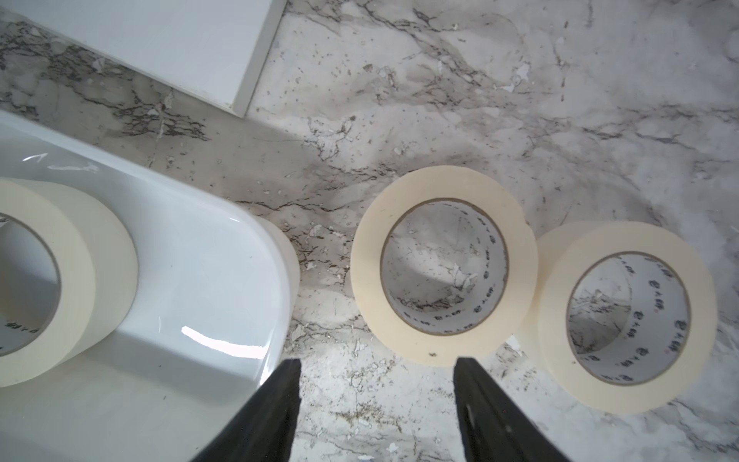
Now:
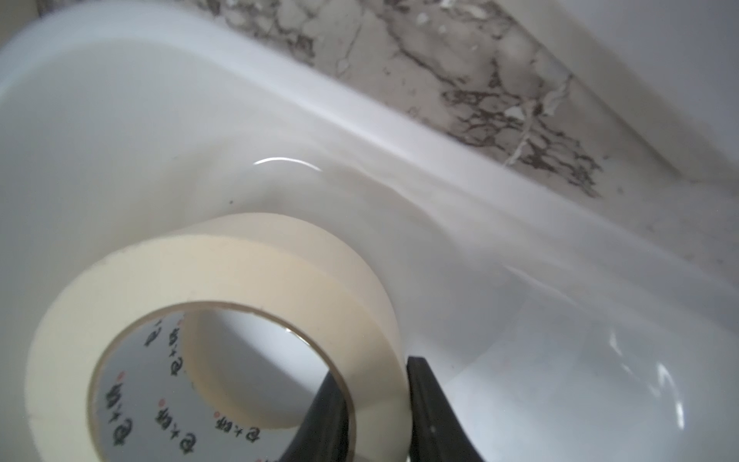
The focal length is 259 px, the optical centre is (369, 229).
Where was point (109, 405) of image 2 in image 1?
out of view
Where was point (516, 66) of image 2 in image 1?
[144, 90]
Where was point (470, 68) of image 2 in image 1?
[123, 97]
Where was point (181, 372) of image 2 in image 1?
out of view
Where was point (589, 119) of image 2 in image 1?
[188, 104]
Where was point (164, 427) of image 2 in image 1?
out of view
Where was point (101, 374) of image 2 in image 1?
out of view
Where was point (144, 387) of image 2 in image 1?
out of view
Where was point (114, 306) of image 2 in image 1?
out of view
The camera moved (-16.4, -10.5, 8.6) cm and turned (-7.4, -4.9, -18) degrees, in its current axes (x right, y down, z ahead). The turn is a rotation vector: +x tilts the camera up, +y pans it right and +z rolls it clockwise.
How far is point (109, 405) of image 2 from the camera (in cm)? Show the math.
Same point in image 1: out of view, so can't triangulate
Depth by eye ≈ 7.8 cm
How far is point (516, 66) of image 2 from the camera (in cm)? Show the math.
Same point in image 1: (144, 90)
Lens distortion: small, but non-square pixels can throw off triangulation
Depth by eye ≈ 9.9 cm
